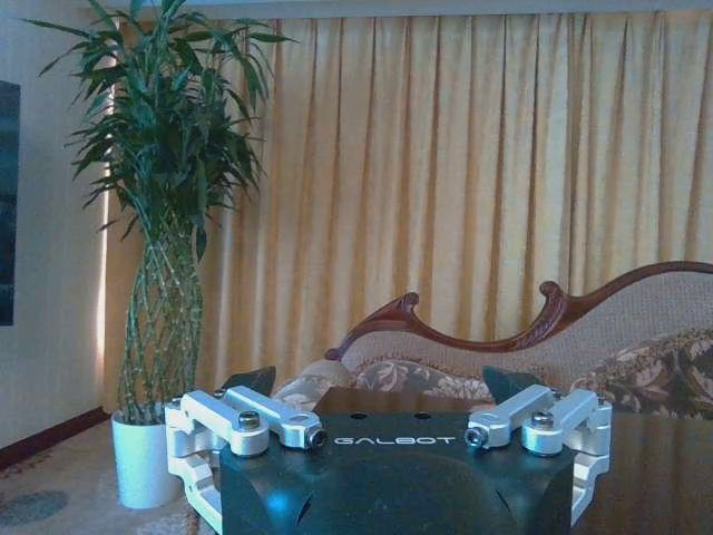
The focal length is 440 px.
Let me know the depth of the spot at pixel [681, 156].
A) 2.1 ft
B) 7.2 ft
C) 3.9 ft
D) 13.4 ft
Answer:
B
Find the distance between the spot at pixel [626, 206] and the camera.
A) 7.4 ft
B) 4.1 ft
Answer:
A
Please report the distance between the lens and the spot at pixel [76, 429].
A) 7.7 ft
B) 3.2 ft
C) 5.0 ft
Answer:
A
Estimate how far from the lens the spot at pixel [306, 198] is.
A) 8.0 ft
B) 2.7 ft
C) 4.7 ft
D) 13.5 ft
Answer:
A
